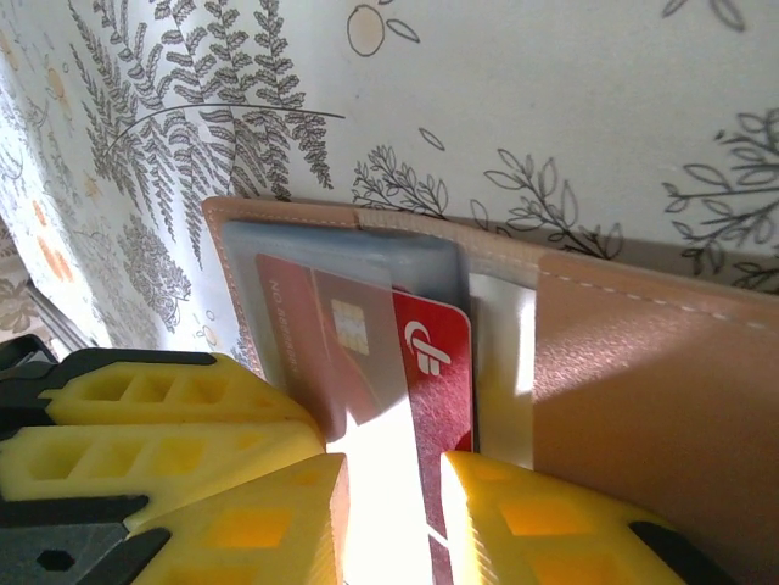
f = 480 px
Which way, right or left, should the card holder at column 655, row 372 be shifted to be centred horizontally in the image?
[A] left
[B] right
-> A
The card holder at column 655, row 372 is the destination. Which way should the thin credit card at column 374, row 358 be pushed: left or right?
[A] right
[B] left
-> A
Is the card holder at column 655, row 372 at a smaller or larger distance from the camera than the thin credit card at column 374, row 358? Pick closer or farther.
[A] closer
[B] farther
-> A
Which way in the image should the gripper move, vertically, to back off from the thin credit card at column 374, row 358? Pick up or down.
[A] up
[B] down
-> B
